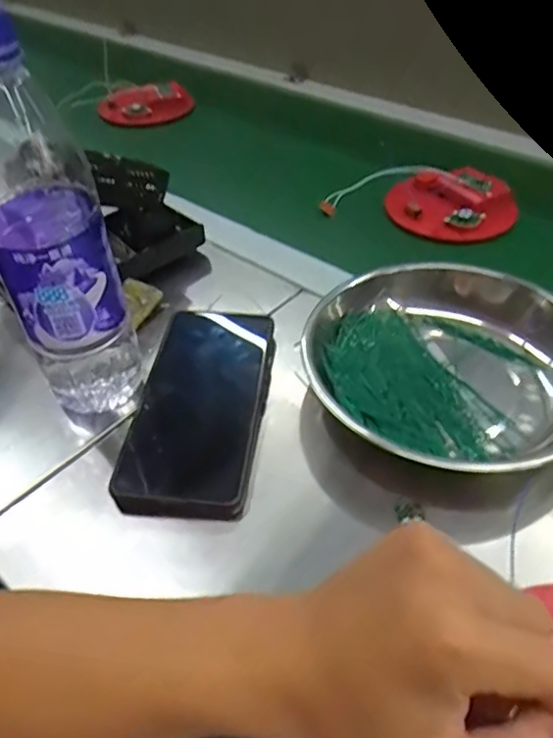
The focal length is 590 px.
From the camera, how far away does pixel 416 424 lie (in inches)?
14.66

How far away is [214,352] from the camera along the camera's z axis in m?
0.415

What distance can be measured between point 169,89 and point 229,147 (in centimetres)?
11.2

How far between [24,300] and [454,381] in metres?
0.275

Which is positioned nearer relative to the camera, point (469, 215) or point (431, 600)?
point (431, 600)

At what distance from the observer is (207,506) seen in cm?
32.9

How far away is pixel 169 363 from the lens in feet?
1.329

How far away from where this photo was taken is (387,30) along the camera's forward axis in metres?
1.138

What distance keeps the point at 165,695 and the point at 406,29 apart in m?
1.216

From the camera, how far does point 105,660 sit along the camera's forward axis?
9.67 inches

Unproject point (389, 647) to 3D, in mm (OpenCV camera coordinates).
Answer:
(39, 97, 206)

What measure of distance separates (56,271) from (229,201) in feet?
1.956

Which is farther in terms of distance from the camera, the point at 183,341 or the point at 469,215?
the point at 469,215

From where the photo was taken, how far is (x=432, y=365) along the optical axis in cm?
40.9

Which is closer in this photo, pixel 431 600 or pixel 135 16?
pixel 431 600

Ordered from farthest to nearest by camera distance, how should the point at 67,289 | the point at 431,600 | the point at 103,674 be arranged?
the point at 67,289, the point at 103,674, the point at 431,600

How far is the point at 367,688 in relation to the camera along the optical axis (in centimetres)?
20.8

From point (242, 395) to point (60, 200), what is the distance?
161mm

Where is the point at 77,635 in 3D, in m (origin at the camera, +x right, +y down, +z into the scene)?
(-0.084, 0.113, 0.251)

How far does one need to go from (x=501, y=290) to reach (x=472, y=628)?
248 mm

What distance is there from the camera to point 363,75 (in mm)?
1165

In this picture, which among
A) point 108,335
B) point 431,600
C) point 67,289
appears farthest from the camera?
point 108,335

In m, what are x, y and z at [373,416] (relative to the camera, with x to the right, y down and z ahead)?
(0.061, 0.030, 0.372)
